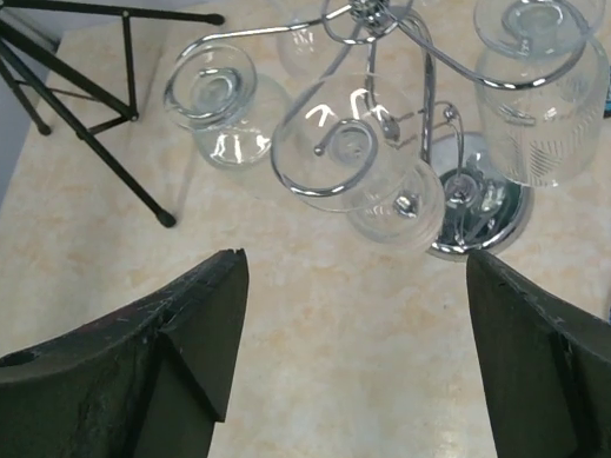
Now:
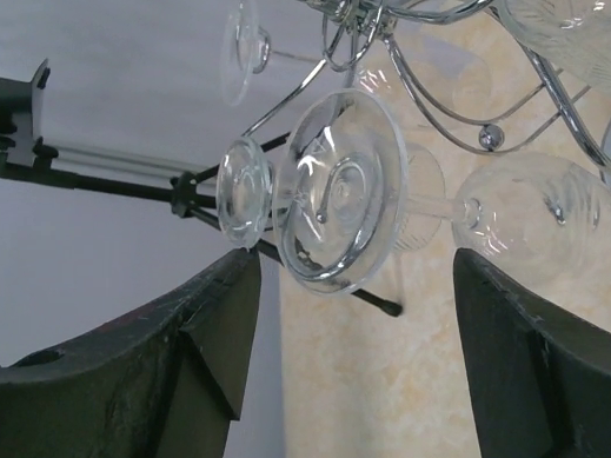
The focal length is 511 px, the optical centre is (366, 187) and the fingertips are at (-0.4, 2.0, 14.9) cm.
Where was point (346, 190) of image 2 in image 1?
[352, 143]
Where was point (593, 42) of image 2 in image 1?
[522, 130]
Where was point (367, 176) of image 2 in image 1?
[372, 143]
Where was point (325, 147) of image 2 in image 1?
[344, 107]
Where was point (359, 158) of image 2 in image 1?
[370, 128]
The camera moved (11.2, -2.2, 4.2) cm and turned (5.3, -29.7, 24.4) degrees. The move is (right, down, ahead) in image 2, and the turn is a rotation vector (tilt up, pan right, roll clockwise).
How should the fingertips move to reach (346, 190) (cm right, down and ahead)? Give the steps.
In image 1: (352, 143)
Lens distortion: small
Without the rotation = (352, 143) rotated by (-5.3, 29.7, -24.4) degrees = (620, 137)
Parallax in x = 620 − 346 = 274 px
Pixels from centre = 620 − 366 = 254 px
Depth = (focal length × move right − pixels from centre × move ahead) ÷ parallax = (511 × 11.2 − 254 × 4.2) ÷ 274 = (5723.2 − 1066.8) ÷ 274 = 4656.4 ÷ 274 = 17.0 cm
Right of the camera = (x − centre x) × depth ÷ focal length = (346 − 366) × 17.0 ÷ 511 = -0.7 cm
Down from the camera = (y − centre y) × depth ÷ focal length = (190 − 187) × 17.0 ÷ 511 = 0.1 cm
From the fingertips = (right, down, depth) − fingertips = (-0.7, 0.1, 17.0) − (-0.4, 2.0, 14.9) = (-0.3, -1.9, 2.1) cm
Between the fingers? no
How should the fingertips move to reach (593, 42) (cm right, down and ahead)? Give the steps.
In image 1: (522, 130)
Lens distortion: small
Without the rotation = (522, 130) rotated by (-5.3, 29.7, -24.4) degrees = (842, 17)
Parallax in x = 842 − 593 = 249 px
Pixels from centre = 842 − 366 = 476 px
Depth = (focal length × move right − pixels from centre × move ahead) ÷ parallax = (511 × 11.2 − 476 × 4.2) ÷ 249 = (5723.2 − 1999.2) ÷ 249 = 3724 ÷ 249 = 15.0 cm
Right of the camera = (x − centre x) × depth ÷ focal length = (593 − 366) × 15.0 ÷ 511 = 6.7 cm
Down from the camera = (y − centre y) × depth ÷ focal length = (42 − 187) × 15.0 ÷ 511 = -4.3 cm
From the fingertips = (right, down, depth) − fingertips = (6.7, -4.3, 15.0) − (-0.4, 2.0, 14.9) = (7.1, -6.3, 0.1) cm
Between the fingers? no
